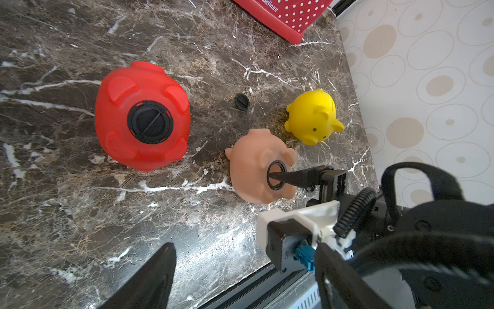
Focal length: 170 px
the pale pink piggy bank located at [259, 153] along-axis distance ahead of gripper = 16 centimeters.
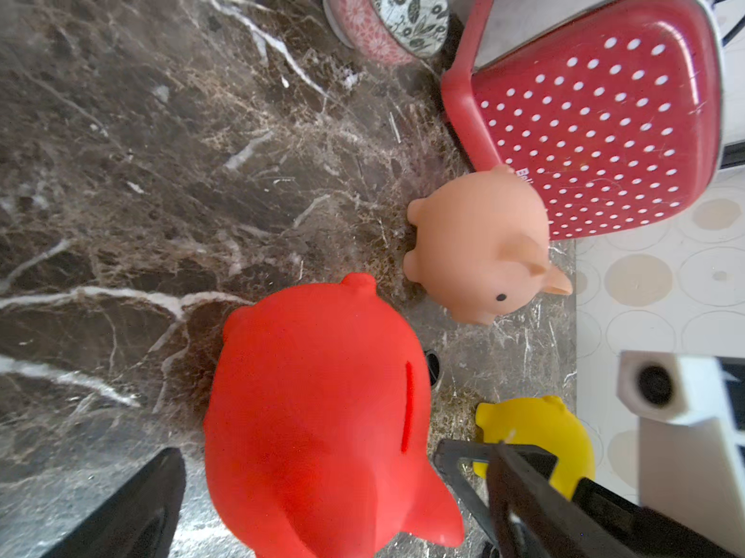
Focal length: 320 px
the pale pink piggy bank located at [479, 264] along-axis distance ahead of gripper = 15 centimeters.
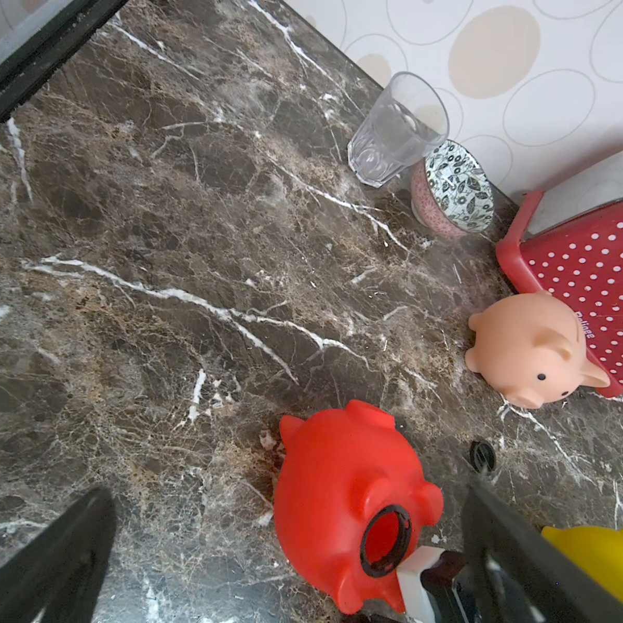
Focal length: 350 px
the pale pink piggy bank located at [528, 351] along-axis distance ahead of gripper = 24 centimeters.
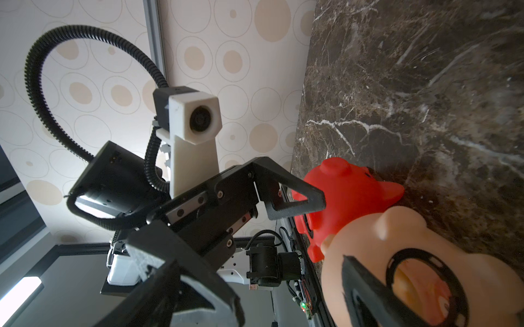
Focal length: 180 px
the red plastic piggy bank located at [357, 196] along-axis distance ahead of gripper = 10 centimeters.
